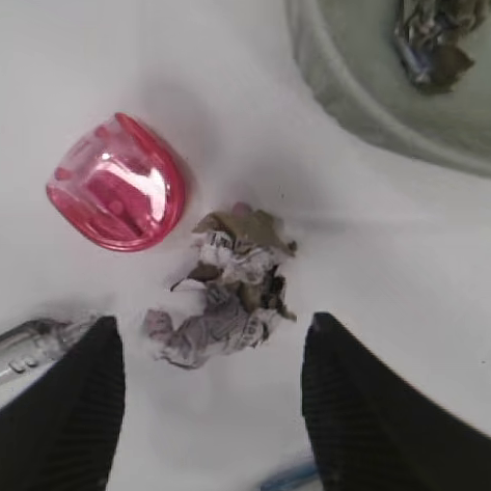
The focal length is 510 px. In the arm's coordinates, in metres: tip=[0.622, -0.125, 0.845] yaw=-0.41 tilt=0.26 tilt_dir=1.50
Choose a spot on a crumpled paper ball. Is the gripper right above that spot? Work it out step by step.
Crumpled paper ball: pixel (223, 294)
Going straight down, the gripper lands at: (218, 282)
Error right in the picture ≈ 0.002 m
Error up in the picture ≈ -0.004 m
Picture right, in the arm's axes = (cos(yaw), sin(yaw)) = (cos(-0.41), sin(-0.41)) = (0.917, -0.399)
Picture up, in the arm's axes = (-sin(yaw), cos(yaw)) = (0.399, 0.917)
Move = error right × picture right + error up × picture up = 0.002 × (0.917, -0.399) + (-0.004) × (0.399, 0.917) = (0.000, -0.004) m
New position = tip + move = (0.622, -0.125) + (0.000, -0.004) = (0.622, -0.129) m
Length of the move = √(0.000² + (-0.004)²) = 0.004 m
Lined up (within 0.02 m)? 0.004 < 0.02, so yes
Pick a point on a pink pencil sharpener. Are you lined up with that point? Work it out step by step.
Pink pencil sharpener: pixel (117, 182)
Going straight down, the gripper lands at: (218, 282)
Error right in the picture ≈ -0.032 m
Error up in the picture ≈ 0.031 m
Picture right, in the arm's axes = (cos(yaw), sin(yaw)) = (cos(-0.41), sin(-0.41)) = (0.917, -0.399)
Picture up, in the arm's axes = (-sin(yaw), cos(yaw)) = (0.399, 0.917)
Move = error right × picture right + error up × picture up = -0.032 × (0.917, -0.399) + 0.031 × (0.399, 0.917) = (-0.017, 0.041) m
New position = tip + move = (0.622, -0.125) + (-0.017, 0.041) = (0.605, -0.084) m
Length of the move = √((-0.017)² + 0.041²) = 0.044 m
Lined up (within 0.02 m)? 0.044 ≥ 0.02, so no
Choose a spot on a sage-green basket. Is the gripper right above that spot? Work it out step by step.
Sage-green basket: pixel (348, 91)
Going straight down, the gripper lands at: (218, 282)
Error right in the picture ≈ 0.041 m
Error up in the picture ≈ 0.059 m
Picture right, in the arm's axes = (cos(yaw), sin(yaw)) = (cos(-0.41), sin(-0.41)) = (0.917, -0.399)
Picture up, in the arm's axes = (-sin(yaw), cos(yaw)) = (0.399, 0.917)
Move = error right × picture right + error up × picture up = 0.041 × (0.917, -0.399) + 0.059 × (0.399, 0.917) = (0.061, 0.038) m
New position = tip + move = (0.622, -0.125) + (0.061, 0.038) = (0.683, -0.087) m
Length of the move = √(0.061² + 0.038²) = 0.072 m
Lined up (within 0.02 m)? 0.072 ≥ 0.02, so no
